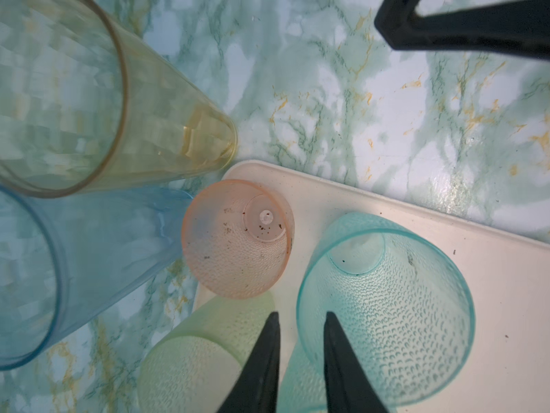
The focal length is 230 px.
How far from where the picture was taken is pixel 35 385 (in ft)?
1.061

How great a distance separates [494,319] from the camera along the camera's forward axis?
192mm

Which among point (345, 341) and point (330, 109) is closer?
point (345, 341)

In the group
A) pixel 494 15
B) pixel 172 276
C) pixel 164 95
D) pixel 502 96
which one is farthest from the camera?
pixel 172 276

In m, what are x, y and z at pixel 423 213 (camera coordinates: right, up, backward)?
(0.133, -0.006, -0.194)

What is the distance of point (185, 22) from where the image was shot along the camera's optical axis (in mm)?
230

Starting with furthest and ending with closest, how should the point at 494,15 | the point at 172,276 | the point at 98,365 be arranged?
the point at 98,365 → the point at 172,276 → the point at 494,15

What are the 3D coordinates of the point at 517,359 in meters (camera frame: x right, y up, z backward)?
(0.217, -0.129, -0.191)

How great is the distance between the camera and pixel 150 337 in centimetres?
28.1

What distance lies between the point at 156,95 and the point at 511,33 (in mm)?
130

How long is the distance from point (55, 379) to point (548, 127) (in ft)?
1.857

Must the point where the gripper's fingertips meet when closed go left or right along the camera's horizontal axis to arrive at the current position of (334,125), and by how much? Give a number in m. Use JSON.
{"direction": "right", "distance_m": 0.046}

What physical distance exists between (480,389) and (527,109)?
23.7cm

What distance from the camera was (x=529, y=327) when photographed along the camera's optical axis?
186 millimetres

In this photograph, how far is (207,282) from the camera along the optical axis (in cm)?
16.4

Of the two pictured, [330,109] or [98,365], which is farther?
[98,365]

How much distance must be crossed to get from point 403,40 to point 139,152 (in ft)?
0.388

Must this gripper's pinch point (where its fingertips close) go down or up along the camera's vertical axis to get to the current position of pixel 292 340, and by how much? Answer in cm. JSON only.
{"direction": "down", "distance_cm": 8.0}

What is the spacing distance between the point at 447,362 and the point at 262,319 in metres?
0.121

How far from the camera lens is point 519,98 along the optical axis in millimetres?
169

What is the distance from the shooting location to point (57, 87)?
136 mm

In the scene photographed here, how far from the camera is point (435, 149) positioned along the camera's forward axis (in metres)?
0.190

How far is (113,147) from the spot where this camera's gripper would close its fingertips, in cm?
10.0

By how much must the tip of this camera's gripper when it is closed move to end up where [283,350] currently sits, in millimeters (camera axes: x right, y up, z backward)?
(1, -89, -145)

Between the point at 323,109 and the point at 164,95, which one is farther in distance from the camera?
the point at 323,109

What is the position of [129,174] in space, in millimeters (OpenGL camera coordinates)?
(-68, 15, -117)

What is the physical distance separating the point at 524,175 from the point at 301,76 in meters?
0.213
